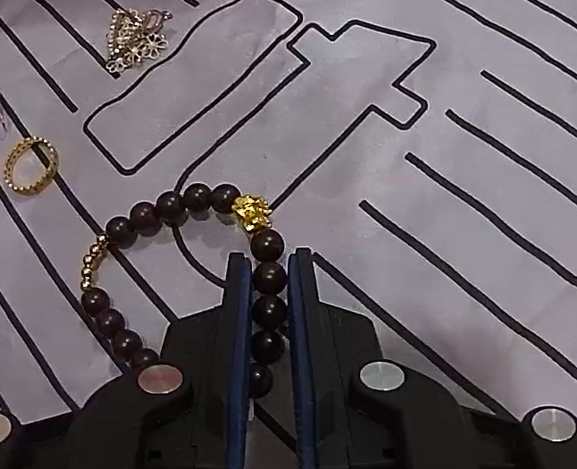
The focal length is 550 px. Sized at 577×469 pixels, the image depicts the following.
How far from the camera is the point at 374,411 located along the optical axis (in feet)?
0.260

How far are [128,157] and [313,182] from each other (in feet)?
0.186

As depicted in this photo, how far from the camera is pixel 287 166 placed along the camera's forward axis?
6.02 inches

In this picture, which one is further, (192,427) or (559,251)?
(559,251)

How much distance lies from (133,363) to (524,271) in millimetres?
101

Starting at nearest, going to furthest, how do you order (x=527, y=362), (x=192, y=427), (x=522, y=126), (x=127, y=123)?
(x=192, y=427), (x=527, y=362), (x=522, y=126), (x=127, y=123)

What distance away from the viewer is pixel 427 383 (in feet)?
0.266

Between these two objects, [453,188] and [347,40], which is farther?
[347,40]

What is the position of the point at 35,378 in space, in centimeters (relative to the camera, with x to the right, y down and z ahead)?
(-6.9, 4.3, 14.0)

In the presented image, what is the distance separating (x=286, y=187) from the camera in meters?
0.151

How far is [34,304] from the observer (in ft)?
0.487

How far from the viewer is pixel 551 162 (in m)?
0.140

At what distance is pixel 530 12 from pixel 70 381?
7.06 inches

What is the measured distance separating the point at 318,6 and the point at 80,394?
140mm

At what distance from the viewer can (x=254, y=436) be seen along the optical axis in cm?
12.8

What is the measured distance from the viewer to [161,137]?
0.163 metres

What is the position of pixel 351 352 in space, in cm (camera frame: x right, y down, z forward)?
(1.1, 2.0, 9.3)

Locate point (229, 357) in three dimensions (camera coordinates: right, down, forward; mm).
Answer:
(-10, 21, 91)

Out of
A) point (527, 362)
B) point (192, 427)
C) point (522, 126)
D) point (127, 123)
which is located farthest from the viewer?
point (127, 123)

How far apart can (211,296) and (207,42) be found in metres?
0.085

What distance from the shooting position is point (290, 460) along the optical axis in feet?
0.408

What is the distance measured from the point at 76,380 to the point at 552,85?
15.9cm
